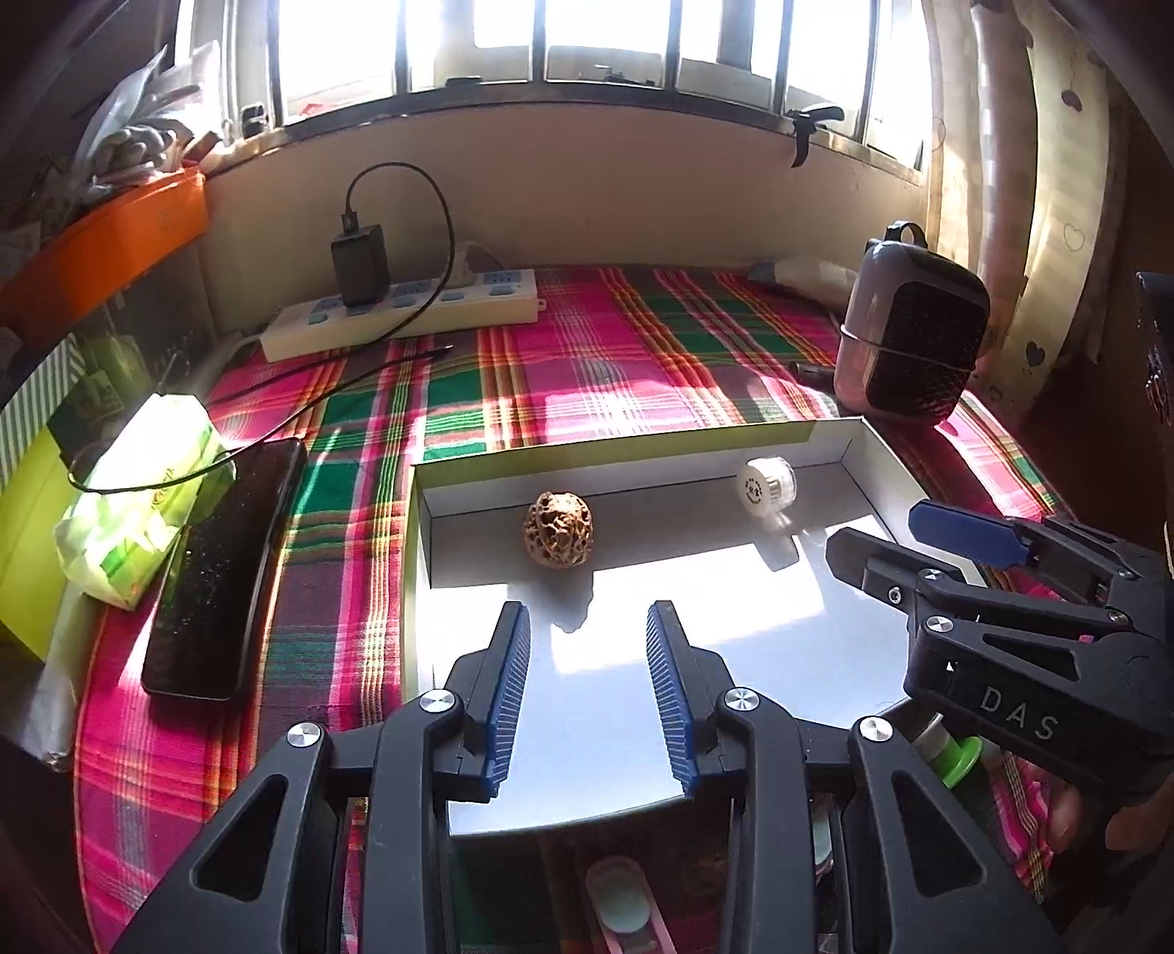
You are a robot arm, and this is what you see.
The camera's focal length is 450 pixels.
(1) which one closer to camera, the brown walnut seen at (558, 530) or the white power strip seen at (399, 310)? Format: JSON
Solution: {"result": "brown walnut"}
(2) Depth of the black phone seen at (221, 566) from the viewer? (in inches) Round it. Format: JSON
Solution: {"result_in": 7}
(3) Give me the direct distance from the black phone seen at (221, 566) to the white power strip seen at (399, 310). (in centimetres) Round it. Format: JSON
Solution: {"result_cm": 25}
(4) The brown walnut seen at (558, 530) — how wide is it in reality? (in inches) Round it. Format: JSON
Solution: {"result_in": 1}
